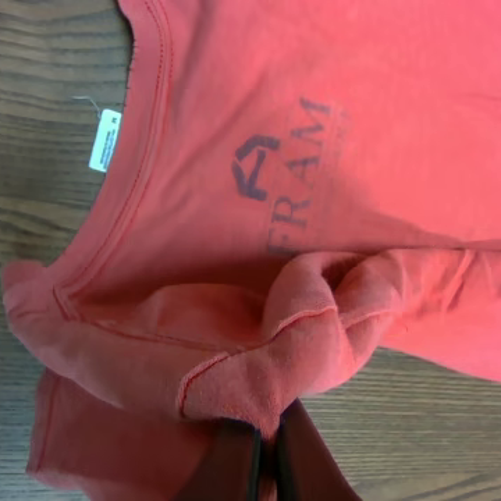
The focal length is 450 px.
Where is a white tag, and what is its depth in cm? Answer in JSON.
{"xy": [109, 124], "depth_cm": 23.8}
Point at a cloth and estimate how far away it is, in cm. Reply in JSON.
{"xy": [409, 181], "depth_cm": 29.5}
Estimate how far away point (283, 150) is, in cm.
26.5
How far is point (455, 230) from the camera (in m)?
0.310
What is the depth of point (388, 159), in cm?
28.9
